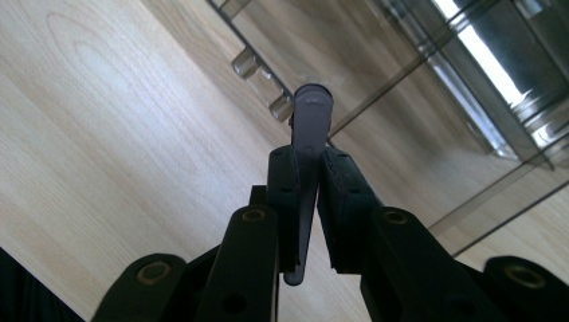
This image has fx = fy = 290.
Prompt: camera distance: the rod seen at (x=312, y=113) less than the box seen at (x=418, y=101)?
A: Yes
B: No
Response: A: Yes

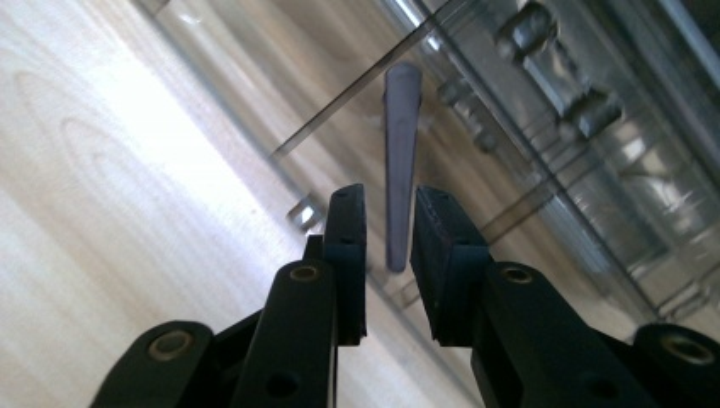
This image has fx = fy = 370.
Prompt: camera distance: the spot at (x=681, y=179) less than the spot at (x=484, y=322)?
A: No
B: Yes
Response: A: No

